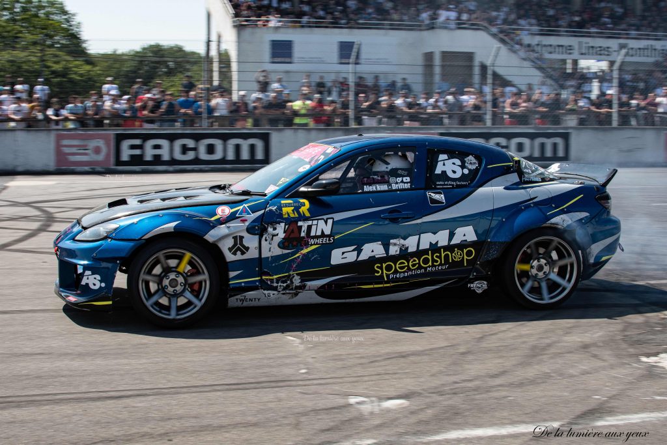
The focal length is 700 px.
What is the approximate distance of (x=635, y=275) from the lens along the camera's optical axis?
7230 mm

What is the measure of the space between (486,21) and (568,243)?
2213 centimetres

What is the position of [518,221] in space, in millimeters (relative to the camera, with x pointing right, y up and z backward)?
(1527, 5, -5797)

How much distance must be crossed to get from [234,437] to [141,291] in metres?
1.92

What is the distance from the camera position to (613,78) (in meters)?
18.6

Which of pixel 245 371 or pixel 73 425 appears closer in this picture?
pixel 73 425

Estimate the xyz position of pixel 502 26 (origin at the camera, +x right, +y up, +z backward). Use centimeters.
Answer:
(633, 734, -2625)

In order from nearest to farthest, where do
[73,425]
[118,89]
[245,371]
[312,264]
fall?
[73,425]
[245,371]
[312,264]
[118,89]

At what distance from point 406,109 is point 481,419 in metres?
14.8

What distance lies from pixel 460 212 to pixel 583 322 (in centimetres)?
132

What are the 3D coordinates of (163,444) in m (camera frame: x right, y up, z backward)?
(-0.84, -1.10, -3.46)

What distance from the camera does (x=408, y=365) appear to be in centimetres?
458

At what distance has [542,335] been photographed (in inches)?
207

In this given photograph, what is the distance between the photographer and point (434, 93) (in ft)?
59.7

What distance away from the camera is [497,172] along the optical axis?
5918 millimetres

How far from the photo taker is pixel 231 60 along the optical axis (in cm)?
1752

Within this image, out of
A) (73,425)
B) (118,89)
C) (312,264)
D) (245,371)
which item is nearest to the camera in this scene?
(73,425)

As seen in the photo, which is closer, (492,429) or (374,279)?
(492,429)

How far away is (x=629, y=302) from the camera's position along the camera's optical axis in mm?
6203

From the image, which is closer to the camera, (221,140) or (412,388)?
(412,388)

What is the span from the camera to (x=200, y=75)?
1653cm

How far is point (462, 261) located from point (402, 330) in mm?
825

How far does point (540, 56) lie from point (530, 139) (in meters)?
5.68
